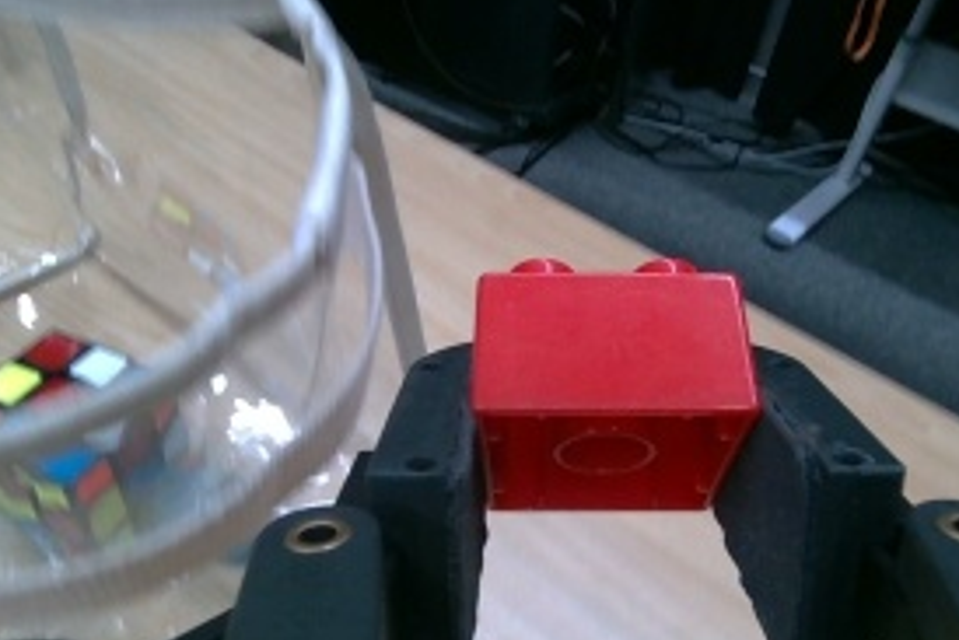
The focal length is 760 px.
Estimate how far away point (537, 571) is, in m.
0.30
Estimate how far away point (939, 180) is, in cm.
194.5
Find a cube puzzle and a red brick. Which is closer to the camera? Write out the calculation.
Cube puzzle: pixel (15, 382), depth ≈ 25.9 cm
Red brick: pixel (610, 389), depth ≈ 8.6 cm
Compare the depths: 8.6 < 25.9
Closer to the camera: red brick
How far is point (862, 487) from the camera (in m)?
0.07
